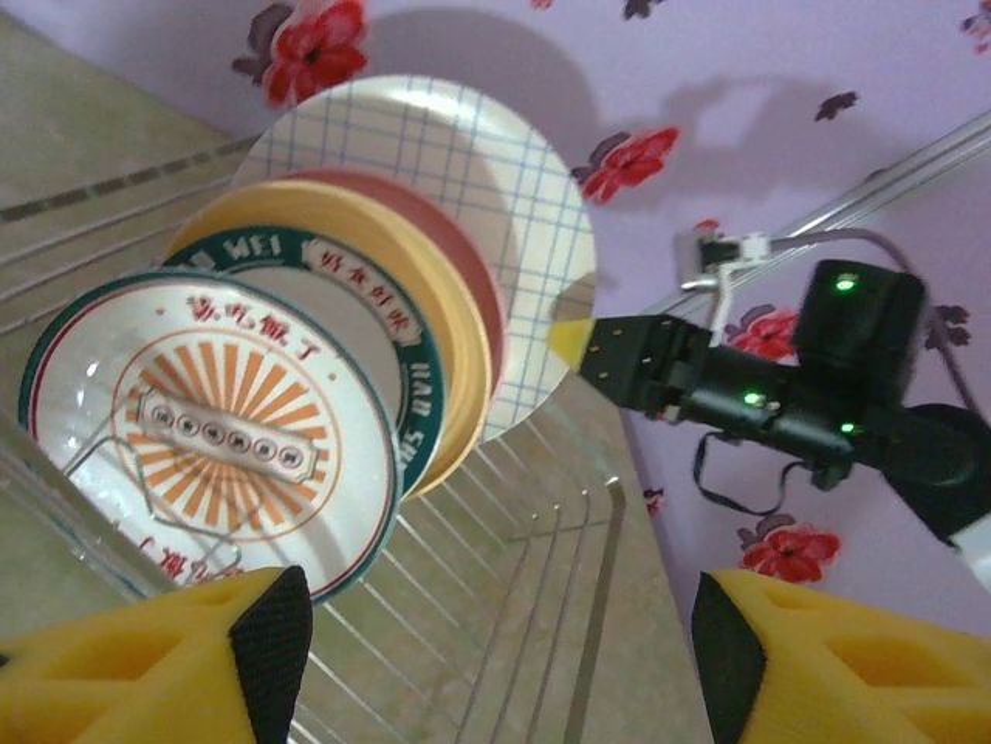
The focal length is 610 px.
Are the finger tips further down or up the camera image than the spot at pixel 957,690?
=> In the camera image, the finger tips appear further up.
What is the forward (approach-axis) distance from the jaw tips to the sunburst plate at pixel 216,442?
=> 16.7 centimetres more.
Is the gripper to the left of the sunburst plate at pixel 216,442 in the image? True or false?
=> False
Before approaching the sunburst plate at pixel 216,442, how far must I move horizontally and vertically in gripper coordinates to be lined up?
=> The gripper should go 13.9 centimetres to the left and 10.0 centimetres down.
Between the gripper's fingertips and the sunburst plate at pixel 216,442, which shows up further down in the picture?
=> The gripper's fingertips are further down in the picture.
